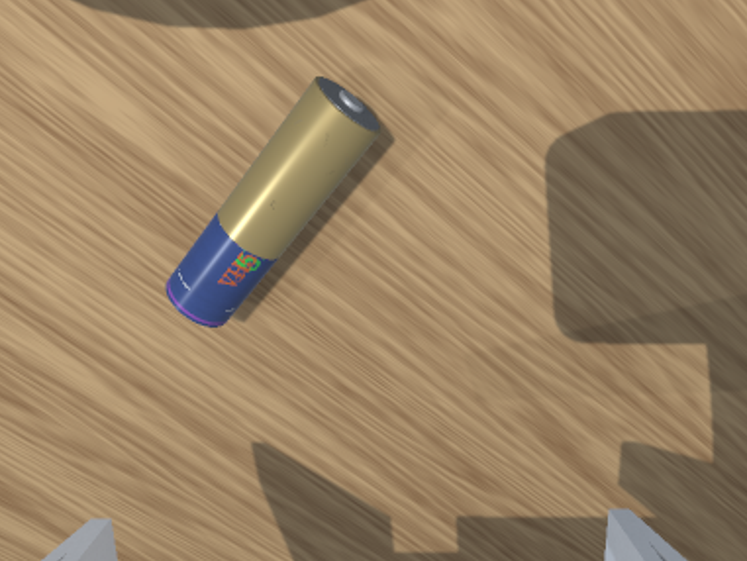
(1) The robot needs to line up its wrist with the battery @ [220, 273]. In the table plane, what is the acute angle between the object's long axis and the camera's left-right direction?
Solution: 51°
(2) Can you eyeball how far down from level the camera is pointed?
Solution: 63°
